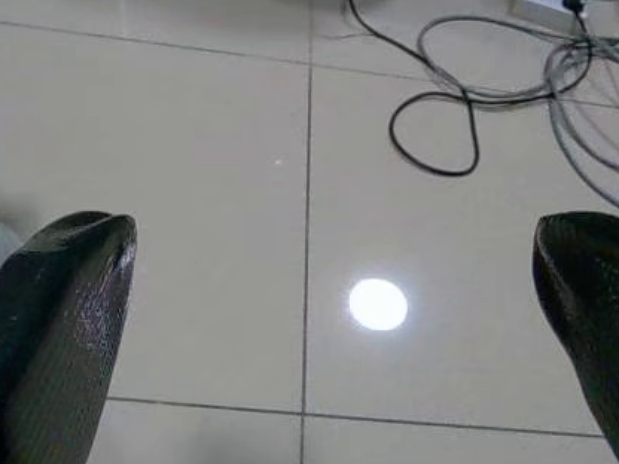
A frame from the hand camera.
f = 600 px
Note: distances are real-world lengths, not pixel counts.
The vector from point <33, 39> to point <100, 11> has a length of 11.4 centimeters.
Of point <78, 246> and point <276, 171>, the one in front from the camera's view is point <78, 246>.
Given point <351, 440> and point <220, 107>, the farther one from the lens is point <220, 107>.
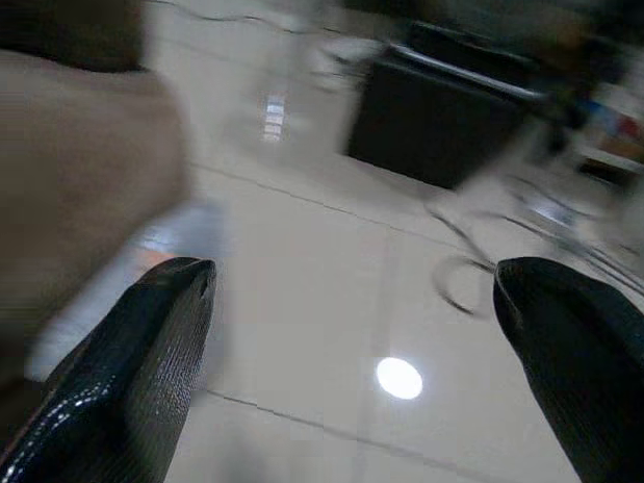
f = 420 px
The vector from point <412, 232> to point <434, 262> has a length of 9.9 centimeters.
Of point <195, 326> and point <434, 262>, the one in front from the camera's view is point <195, 326>.
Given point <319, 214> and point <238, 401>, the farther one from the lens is point <319, 214>.
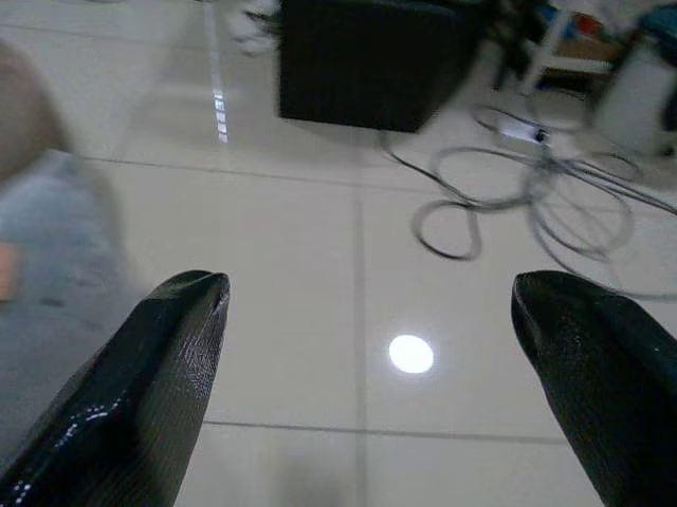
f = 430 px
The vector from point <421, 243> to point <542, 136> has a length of 49.2 centimeters.
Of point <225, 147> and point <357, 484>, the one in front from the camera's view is point <357, 484>.
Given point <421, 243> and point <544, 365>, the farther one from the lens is point <421, 243>.
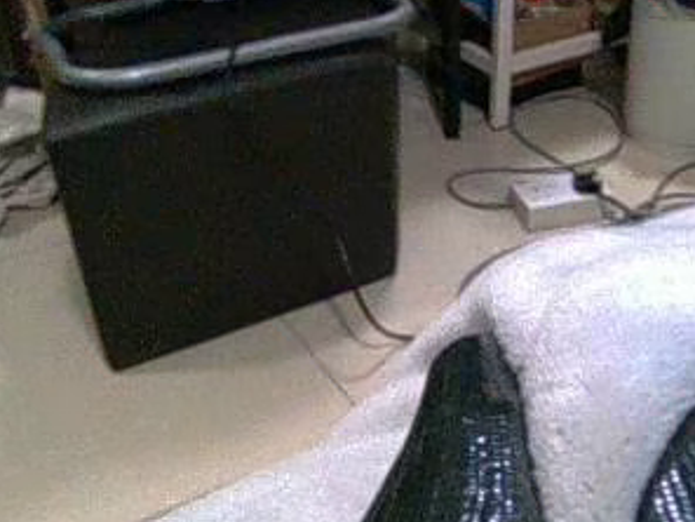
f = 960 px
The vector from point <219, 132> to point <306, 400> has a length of 29.5 centimeters.
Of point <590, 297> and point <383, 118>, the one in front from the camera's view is point <590, 297>.
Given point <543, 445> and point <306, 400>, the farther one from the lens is point <306, 400>.
